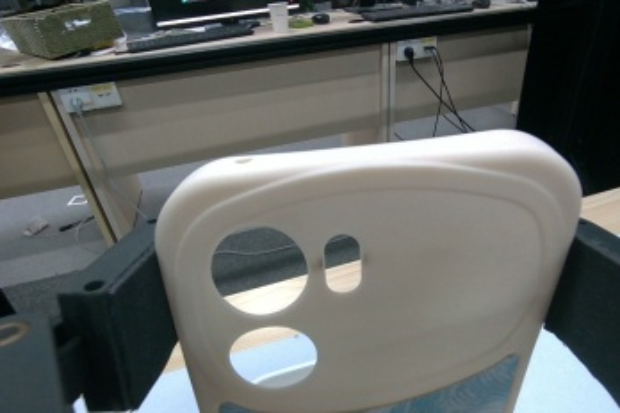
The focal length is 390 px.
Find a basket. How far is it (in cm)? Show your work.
Position in the image: (63, 31)
Edges: (14, 41), (116, 20)
Apparent size = √((116 − 14)² + (41 − 20)²) = 104 px
True size ≈ 37.6 cm
Depth = focal length × true size ÷ apparent size = 390 × 37.6 ÷ 104 = 141.0 cm
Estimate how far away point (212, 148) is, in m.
1.603
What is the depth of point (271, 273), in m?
1.482
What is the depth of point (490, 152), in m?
0.071
